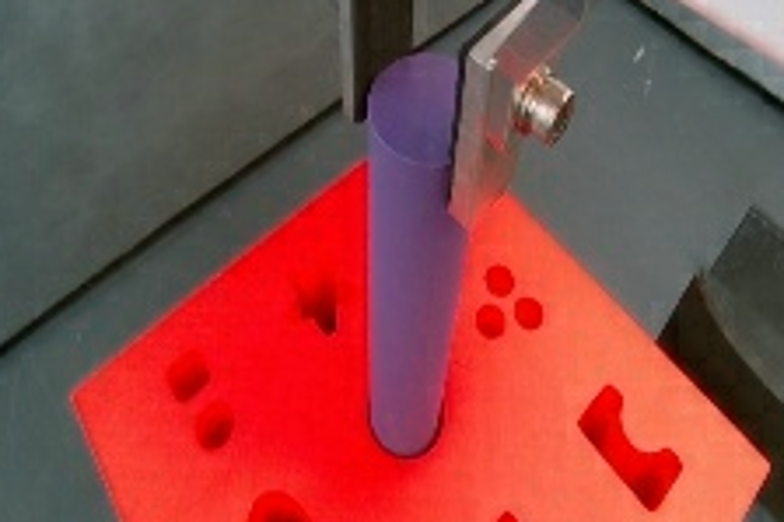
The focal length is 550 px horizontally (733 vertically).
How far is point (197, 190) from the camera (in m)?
0.370
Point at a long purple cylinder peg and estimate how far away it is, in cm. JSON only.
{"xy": [414, 250], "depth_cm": 15.7}
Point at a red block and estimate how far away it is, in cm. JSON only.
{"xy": [579, 495], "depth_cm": 23.6}
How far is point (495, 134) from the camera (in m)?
0.121
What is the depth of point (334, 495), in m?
0.235
